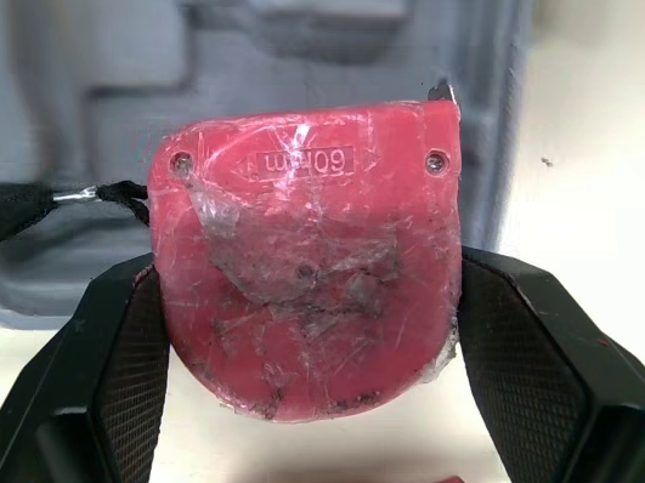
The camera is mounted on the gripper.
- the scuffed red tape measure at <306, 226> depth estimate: 3 inches
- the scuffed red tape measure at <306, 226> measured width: 2 inches
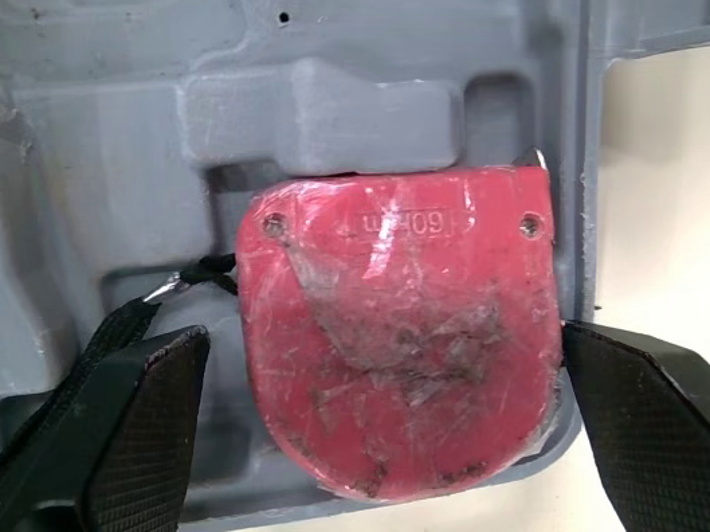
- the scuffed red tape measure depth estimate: 4 inches
